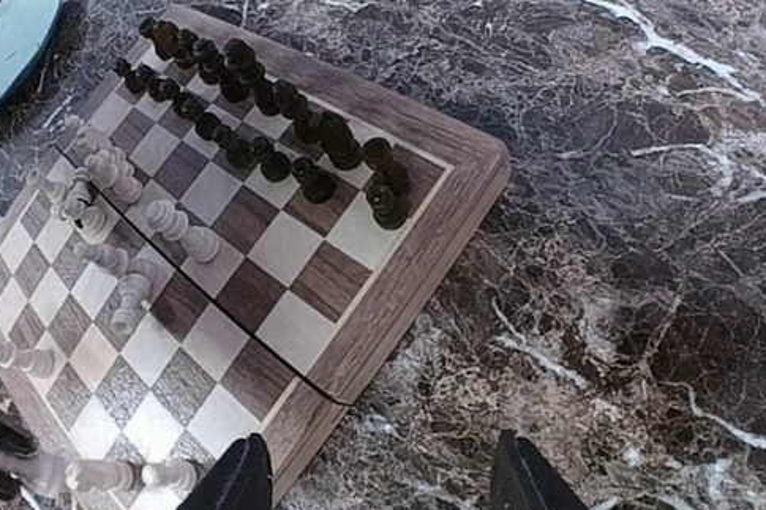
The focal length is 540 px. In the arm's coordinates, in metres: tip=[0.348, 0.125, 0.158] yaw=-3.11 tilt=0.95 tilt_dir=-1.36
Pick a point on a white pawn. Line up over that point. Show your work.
White pawn: pixel (166, 221)
Where the gripper would land: (463, 453)
Offset right in the image ~ -0.150 m
Offset up in the image ~ 0.118 m
Image right, in the arm's axes = (cos(yaw), sin(yaw)) = (cos(-3.11), sin(-3.11)) = (-1.000, -0.032)
Image up, in the arm's axes = (-sin(yaw), cos(yaw)) = (0.032, -1.000)
Move = offset right * image right + offset up * image up = -0.150 * (-1.000, -0.032) + 0.118 * (0.032, -1.000) = (0.154, -0.113) m
New position = tip + move = (0.348, 0.125) + (0.154, -0.113) = (0.502, 0.012) m
Distance to move = sqrt(0.154**2 + (-0.113)**2) = 0.191 m
Lined up to begin with (within 0.02 m)? 0.191 >= 0.02, so no
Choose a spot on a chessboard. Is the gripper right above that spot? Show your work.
Chessboard: pixel (264, 338)
Where the gripper would land: (463, 453)
Offset right in the image ~ -0.088 m
Offset up in the image ~ 0.055 m
Image right, in the arm's axes = (cos(yaw), sin(yaw)) = (cos(-3.11), sin(-3.11)) = (-1.000, -0.032)
Image up, in the arm's axes = (-sin(yaw), cos(yaw)) = (0.032, -1.000)
Move = offset right * image right + offset up * image up = -0.088 * (-1.000, -0.032) + 0.055 * (0.032, -1.000) = (0.090, -0.052) m
New position = tip + move = (0.348, 0.125) + (0.090, -0.052) = (0.438, 0.073) m
Distance to move = sqrt(0.090**2 + (-0.052)**2) = 0.104 m
Lined up (within 0.02 m)? 0.104 >= 0.02, so no
